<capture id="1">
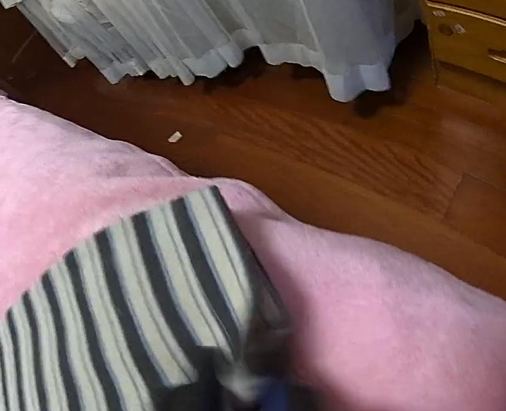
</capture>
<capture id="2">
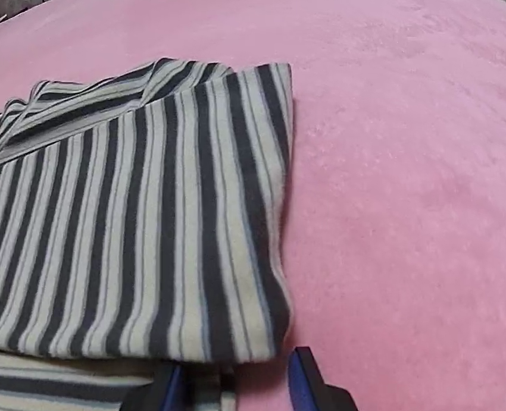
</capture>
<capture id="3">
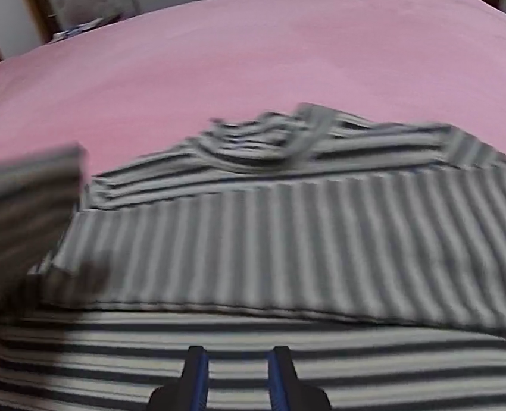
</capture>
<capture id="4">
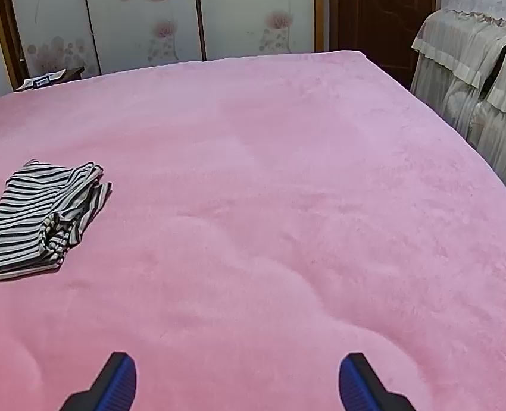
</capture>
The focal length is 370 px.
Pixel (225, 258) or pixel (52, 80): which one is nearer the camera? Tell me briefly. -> Closer: pixel (225, 258)
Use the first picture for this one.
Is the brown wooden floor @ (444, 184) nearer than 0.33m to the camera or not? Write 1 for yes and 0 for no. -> 0
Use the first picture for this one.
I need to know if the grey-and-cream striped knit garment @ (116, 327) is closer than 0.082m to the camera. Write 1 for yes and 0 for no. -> 0
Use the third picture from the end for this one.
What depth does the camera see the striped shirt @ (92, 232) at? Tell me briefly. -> 0.157m or so.
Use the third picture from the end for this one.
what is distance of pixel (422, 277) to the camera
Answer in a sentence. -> The depth is 0.127m.
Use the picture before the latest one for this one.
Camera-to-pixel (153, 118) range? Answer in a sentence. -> The camera is 0.503m from pixel (153, 118).
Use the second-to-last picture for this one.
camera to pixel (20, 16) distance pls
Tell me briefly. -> Close to 1.752m.
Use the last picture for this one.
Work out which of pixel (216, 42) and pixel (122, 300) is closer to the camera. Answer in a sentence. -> Pixel (122, 300) is closest.
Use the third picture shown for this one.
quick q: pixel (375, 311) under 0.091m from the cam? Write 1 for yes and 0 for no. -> 0
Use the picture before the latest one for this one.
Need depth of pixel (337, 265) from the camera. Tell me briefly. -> Around 0.251m.
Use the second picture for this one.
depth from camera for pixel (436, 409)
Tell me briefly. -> Depth: 0.094m.
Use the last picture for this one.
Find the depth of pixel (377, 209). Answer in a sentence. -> The depth is 0.588m.
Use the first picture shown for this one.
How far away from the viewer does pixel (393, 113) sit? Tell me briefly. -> 0.728m, roughly.
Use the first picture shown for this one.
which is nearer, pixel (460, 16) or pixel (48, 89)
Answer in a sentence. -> Pixel (460, 16) is nearer the lens.
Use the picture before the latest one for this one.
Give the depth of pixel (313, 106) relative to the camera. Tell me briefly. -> About 0.389m from the camera.
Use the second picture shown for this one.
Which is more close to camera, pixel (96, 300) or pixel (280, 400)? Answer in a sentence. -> Pixel (280, 400) is the nearer one.
